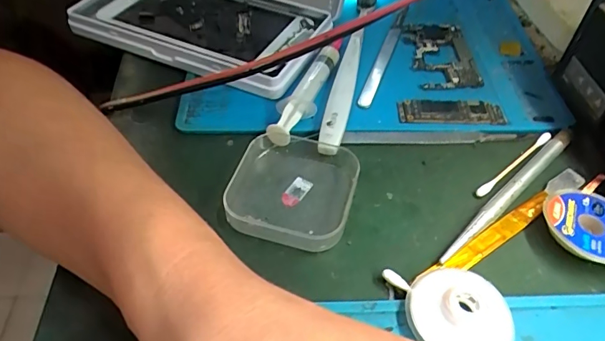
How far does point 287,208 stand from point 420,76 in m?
0.139

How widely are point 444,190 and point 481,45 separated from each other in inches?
5.31

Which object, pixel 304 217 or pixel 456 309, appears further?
pixel 304 217

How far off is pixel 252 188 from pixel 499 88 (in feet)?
0.580

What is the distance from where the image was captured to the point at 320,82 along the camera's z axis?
0.947 feet

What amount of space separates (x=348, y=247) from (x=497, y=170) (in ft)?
0.324

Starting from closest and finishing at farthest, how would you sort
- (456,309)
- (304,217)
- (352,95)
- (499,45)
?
(456,309) < (304,217) < (352,95) < (499,45)

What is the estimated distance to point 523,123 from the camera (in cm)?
27.8

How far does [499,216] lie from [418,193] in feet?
0.138

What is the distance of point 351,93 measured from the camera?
0.290 metres

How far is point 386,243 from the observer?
230 millimetres

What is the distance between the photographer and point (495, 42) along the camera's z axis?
327 mm

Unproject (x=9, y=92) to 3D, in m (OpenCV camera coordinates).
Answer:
(-0.143, -0.038, 0.220)

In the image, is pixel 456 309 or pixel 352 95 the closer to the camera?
pixel 456 309

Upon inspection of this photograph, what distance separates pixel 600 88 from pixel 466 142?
7.3cm

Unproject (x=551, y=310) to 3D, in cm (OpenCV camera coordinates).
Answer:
(11.0, 6.2, 20.0)

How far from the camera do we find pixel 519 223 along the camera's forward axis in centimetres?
23.3

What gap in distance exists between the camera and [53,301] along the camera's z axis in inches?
8.03

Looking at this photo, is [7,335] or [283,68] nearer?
[283,68]

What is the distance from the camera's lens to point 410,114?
0.907 feet

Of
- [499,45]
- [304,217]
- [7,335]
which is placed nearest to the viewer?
[304,217]

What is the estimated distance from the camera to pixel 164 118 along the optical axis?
28.2 centimetres

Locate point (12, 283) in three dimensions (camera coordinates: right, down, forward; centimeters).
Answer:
(-65.6, 25.4, 102.0)
